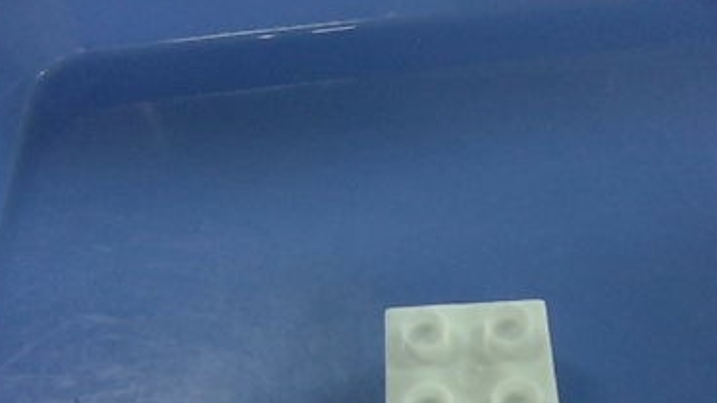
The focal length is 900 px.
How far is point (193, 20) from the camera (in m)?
0.26
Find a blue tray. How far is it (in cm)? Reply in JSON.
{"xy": [694, 99], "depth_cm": 23.3}
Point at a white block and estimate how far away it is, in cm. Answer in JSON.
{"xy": [471, 369], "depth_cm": 16.7}
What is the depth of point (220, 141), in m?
0.24
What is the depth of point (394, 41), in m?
0.26
